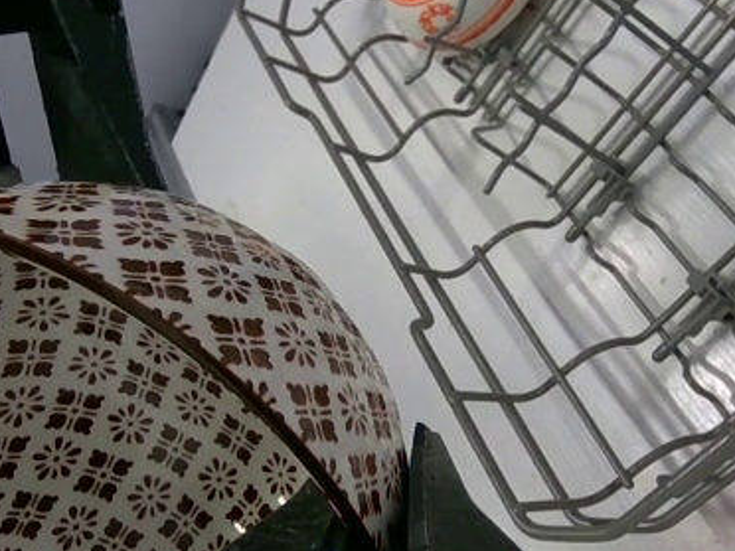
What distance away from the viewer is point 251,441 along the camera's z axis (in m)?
0.168

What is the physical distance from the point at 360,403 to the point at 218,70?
2.235ft

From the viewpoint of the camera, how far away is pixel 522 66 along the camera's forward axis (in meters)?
0.454

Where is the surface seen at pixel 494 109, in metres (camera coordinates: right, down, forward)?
(0.076, -0.097, 0.466)

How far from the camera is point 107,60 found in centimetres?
18.6

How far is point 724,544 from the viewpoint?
0.324 metres

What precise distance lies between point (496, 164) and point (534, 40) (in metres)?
0.072

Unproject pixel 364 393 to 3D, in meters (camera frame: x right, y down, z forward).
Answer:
(0.000, 0.018, 0.118)

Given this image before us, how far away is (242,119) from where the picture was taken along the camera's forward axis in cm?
70.4

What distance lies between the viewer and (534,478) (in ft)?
1.341

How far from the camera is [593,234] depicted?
1.319 feet

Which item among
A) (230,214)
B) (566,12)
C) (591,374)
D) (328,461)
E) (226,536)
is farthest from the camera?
(230,214)

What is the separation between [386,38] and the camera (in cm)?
52.3

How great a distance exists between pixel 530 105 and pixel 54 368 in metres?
0.299

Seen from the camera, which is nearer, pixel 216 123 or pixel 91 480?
pixel 91 480

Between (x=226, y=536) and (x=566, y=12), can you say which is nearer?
(x=226, y=536)

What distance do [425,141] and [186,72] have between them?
39.9 cm

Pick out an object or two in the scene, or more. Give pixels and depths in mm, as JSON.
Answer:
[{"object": "bowl", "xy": [70, 392], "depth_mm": 169}]
